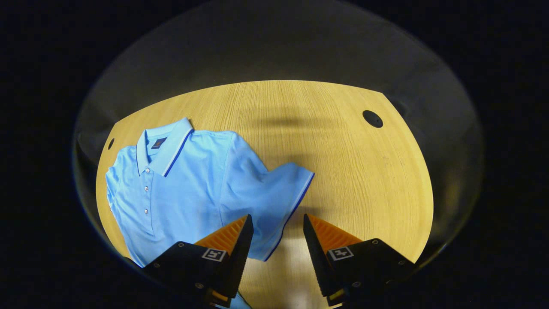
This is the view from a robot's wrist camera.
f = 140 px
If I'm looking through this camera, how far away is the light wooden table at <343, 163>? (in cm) approximately 18.6 cm
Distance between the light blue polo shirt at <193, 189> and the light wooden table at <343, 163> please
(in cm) approximately 21.6 cm
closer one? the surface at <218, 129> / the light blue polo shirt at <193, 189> the light blue polo shirt at <193, 189>
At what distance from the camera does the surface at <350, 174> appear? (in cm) approximately 17.8 cm
